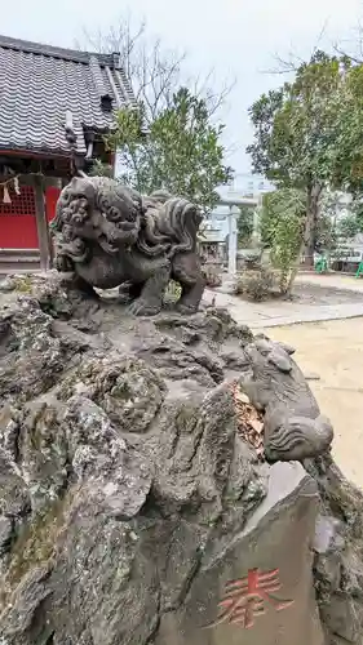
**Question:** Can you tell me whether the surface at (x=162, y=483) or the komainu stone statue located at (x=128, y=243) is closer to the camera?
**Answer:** The surface at (x=162, y=483)

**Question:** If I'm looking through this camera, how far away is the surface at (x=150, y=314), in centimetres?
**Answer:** 290.1 centimetres

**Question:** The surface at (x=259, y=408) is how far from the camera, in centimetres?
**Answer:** 252.6 centimetres

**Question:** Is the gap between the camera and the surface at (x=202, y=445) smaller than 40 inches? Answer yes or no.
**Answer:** No

